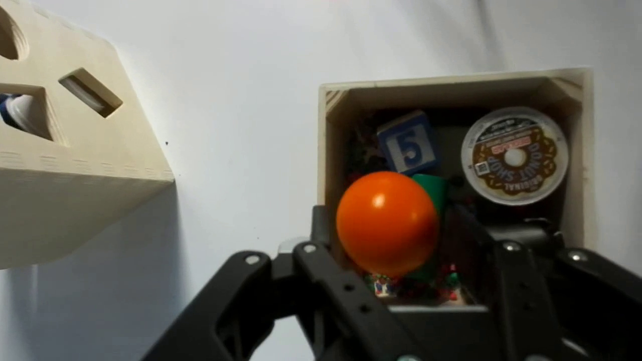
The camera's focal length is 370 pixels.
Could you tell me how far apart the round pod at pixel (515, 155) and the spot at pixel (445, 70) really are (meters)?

0.09

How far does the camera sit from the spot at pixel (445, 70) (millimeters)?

243

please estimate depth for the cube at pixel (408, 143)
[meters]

0.21

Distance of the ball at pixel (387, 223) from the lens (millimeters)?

162

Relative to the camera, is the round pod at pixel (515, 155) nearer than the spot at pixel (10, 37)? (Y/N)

Y

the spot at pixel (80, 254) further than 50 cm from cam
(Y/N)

N

